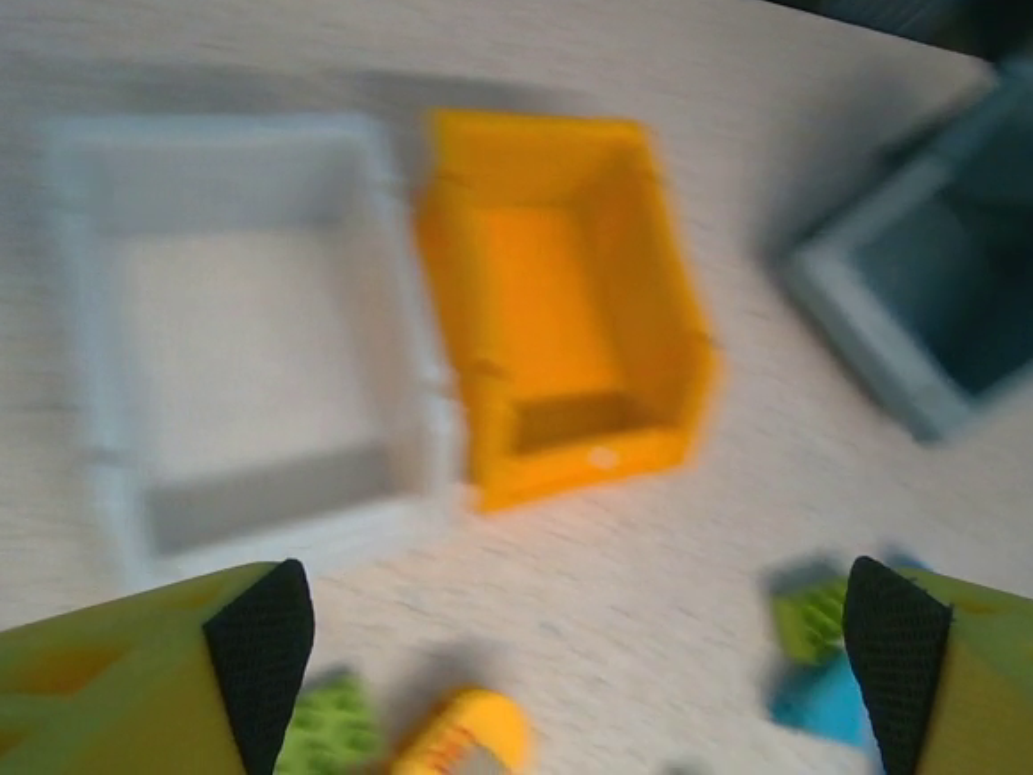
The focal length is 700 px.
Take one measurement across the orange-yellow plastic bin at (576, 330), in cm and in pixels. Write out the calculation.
Physical size ≈ 17.9 cm
Opposite edges: (527, 117), (608, 478)
Size in the image = √((608 − 527)² + (478 − 117)²) = 370 px
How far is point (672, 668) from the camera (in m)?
0.358
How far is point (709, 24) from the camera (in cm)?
54.0
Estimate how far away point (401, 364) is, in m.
0.287
